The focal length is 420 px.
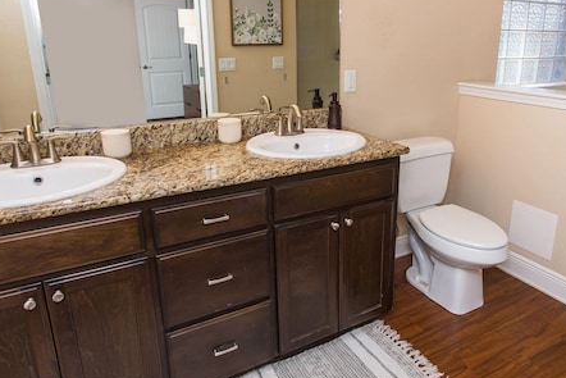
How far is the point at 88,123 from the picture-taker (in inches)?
68.6

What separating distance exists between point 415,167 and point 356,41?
720 mm

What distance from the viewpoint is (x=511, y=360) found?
177 cm

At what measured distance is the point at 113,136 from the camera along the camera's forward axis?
168cm

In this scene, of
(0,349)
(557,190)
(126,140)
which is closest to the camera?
(0,349)

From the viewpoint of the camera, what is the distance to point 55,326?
1.37m

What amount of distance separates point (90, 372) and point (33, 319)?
10.5 inches

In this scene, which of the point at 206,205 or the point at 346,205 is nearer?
the point at 206,205

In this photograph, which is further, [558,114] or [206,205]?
[558,114]

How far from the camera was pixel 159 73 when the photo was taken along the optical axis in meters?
1.79

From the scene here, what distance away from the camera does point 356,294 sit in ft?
6.23

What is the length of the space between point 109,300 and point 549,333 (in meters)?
1.88

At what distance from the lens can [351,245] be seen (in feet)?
5.87

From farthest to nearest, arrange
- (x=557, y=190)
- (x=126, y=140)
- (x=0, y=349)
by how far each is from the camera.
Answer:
1. (x=557, y=190)
2. (x=126, y=140)
3. (x=0, y=349)

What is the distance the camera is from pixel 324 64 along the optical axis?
2.05m

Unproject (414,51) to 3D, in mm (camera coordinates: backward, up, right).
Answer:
(-2206, 759, 727)

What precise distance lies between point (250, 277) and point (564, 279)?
165cm

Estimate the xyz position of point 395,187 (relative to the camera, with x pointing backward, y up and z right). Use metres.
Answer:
(-1.81, 0.01, 0.50)

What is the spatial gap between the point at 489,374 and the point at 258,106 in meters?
1.54

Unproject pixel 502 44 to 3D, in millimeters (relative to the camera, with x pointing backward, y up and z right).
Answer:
(-2651, 985, 1498)

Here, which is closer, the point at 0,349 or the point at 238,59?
the point at 0,349

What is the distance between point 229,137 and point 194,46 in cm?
42

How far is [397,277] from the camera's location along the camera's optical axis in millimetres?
2420
